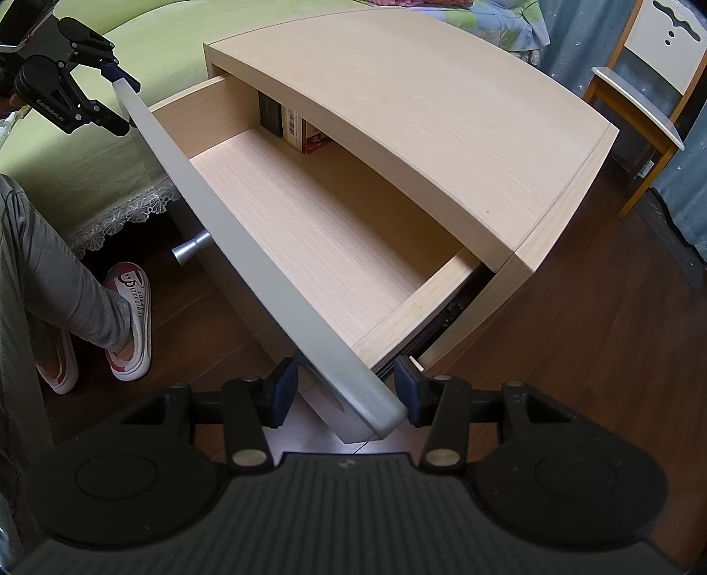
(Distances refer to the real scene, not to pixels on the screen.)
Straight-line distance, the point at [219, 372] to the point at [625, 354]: 97.9 centimeters.
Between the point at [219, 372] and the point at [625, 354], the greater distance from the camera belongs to the point at [625, 354].
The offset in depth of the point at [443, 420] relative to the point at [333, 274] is -17.0 centimeters.
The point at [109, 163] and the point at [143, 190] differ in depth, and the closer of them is the point at [109, 163].
